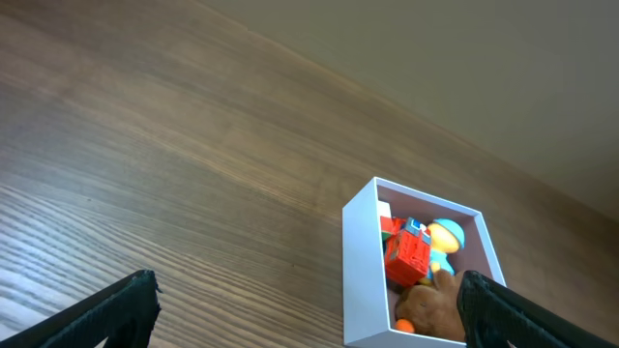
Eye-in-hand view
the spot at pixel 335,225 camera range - 18.0 inches
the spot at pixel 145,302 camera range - 3.5 inches
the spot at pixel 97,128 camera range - 15.5 inches
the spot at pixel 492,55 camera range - 23.8 inches
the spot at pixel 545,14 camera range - 21.2 inches
